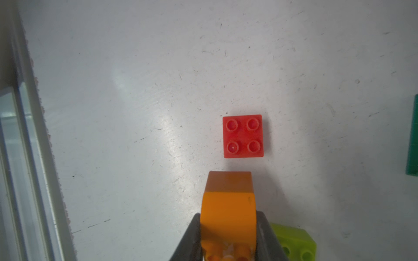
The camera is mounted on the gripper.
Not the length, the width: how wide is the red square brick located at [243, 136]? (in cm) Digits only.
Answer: 3.1
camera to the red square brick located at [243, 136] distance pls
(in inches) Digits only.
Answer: 4.5
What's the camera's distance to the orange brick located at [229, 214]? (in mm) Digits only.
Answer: 78
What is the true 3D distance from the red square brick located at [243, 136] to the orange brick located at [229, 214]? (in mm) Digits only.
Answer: 55
